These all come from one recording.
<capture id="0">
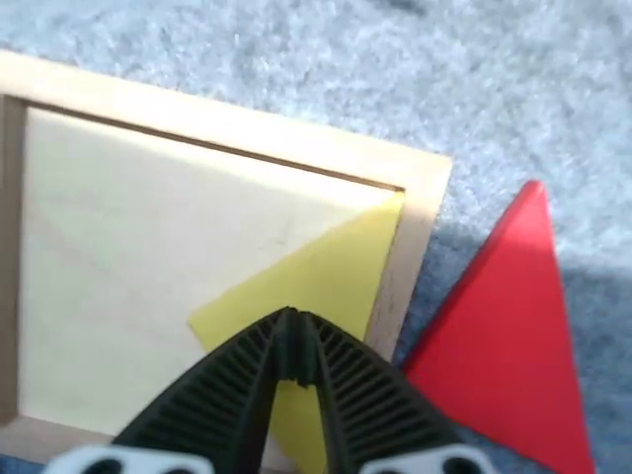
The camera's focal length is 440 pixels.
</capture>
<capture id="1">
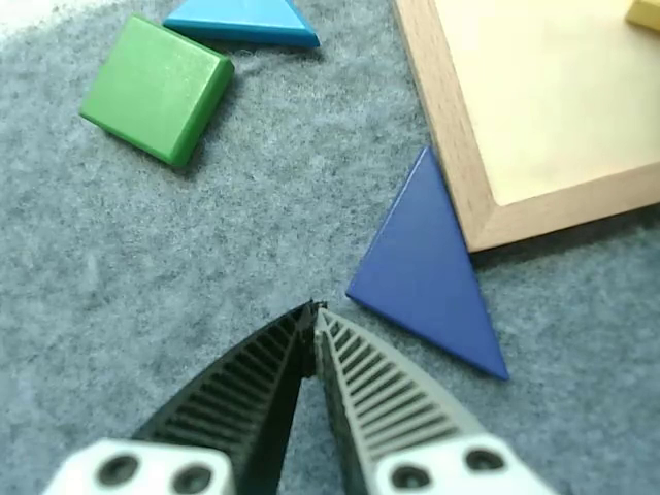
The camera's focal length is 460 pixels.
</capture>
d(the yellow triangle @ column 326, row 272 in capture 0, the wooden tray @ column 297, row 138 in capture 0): 36 mm
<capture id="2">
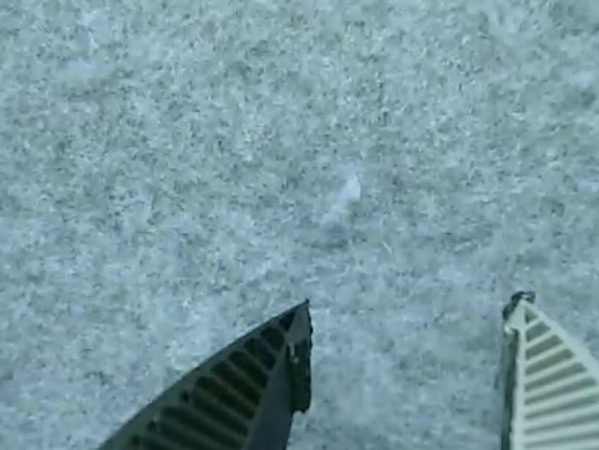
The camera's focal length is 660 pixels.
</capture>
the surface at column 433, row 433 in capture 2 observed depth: 137 mm
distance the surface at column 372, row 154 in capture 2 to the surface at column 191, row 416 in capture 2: 65 mm
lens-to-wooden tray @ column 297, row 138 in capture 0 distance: 107 mm
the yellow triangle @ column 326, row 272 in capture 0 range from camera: 120 mm
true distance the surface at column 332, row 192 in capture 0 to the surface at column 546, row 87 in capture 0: 58 mm
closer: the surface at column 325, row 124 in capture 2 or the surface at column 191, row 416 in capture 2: the surface at column 191, row 416 in capture 2
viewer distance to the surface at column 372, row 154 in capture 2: 137 mm
